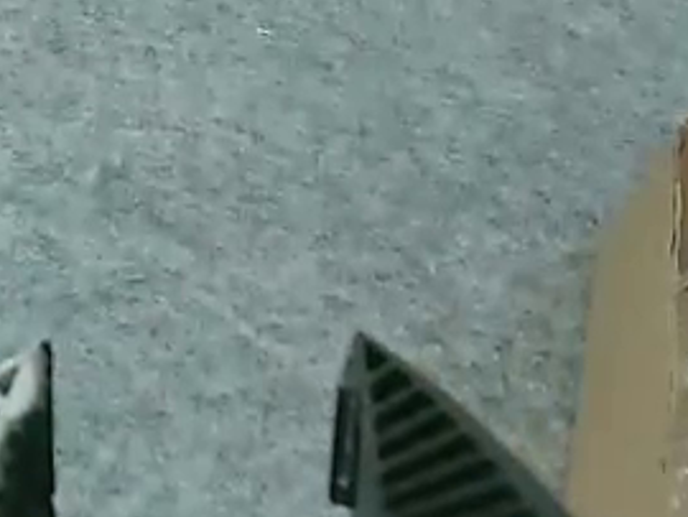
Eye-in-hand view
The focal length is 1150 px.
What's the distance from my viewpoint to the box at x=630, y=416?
24.7 cm
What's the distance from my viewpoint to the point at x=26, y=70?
27.1 cm
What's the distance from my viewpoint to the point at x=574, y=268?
28.5 cm
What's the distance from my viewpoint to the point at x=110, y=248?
24.9 cm
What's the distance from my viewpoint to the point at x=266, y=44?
29.9 cm
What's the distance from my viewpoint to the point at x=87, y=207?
25.4 cm
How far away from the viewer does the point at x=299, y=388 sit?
24.3 cm
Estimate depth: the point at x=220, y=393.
23.6 cm
